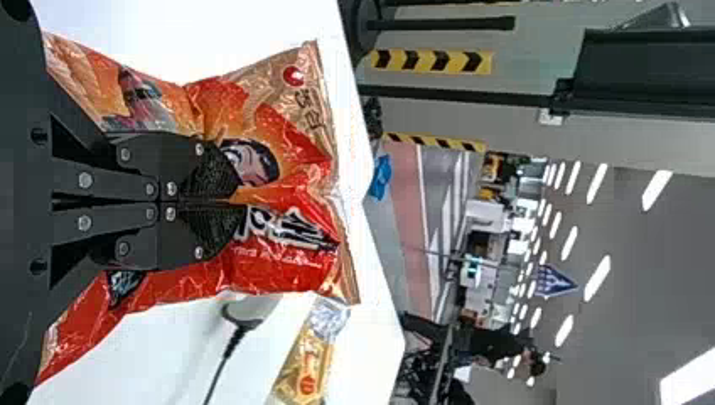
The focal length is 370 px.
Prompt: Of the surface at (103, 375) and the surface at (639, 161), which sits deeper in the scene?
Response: surface at (639, 161)

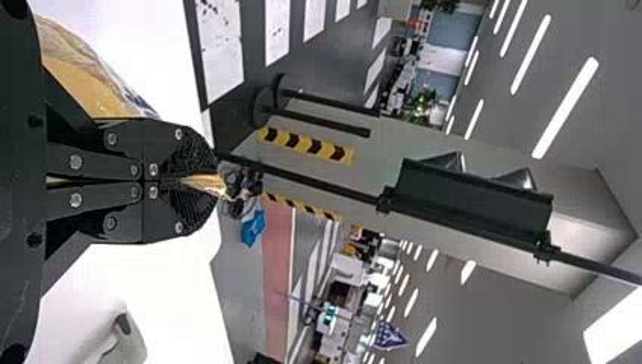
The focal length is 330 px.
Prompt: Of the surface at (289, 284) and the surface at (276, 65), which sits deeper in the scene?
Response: surface at (289, 284)

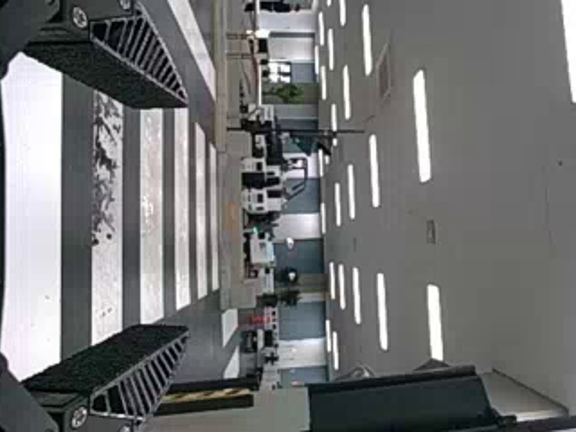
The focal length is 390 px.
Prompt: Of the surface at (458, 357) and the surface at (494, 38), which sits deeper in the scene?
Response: surface at (458, 357)

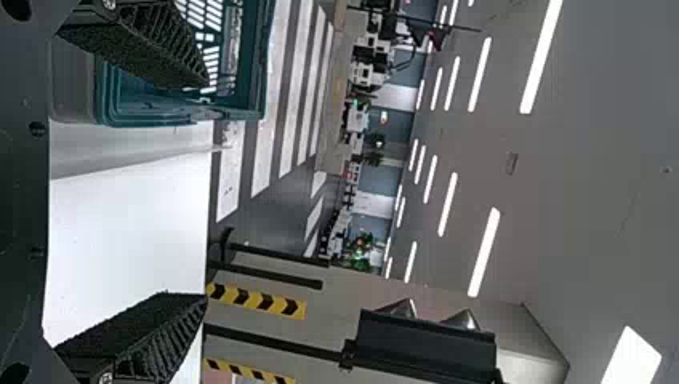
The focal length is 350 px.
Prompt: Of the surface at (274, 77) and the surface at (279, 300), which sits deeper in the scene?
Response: surface at (274, 77)

